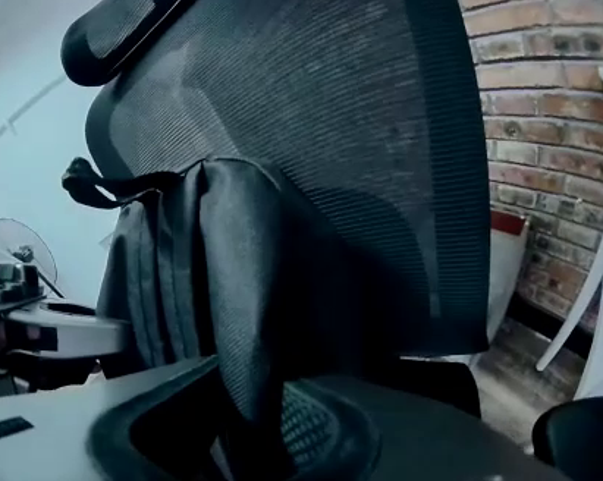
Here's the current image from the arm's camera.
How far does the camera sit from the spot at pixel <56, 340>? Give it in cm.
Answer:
The z-distance from the camera to the spot at pixel <56, 340> is 8.8 cm.
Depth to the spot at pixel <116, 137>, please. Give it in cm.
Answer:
The distance from the camera to the spot at pixel <116, 137> is 24.9 cm.
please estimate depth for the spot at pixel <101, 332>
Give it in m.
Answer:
Along the camera's viewing axis, the spot at pixel <101, 332> is 0.113 m out.
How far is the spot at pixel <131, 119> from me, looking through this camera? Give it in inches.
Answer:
From the lens, the spot at pixel <131, 119> is about 9.0 in away.
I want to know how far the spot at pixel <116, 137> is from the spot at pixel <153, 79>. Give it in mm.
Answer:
The 3D distance between the spot at pixel <116, 137> and the spot at pixel <153, 79> comes to 126 mm.
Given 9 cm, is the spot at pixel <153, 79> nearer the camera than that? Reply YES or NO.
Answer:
NO.
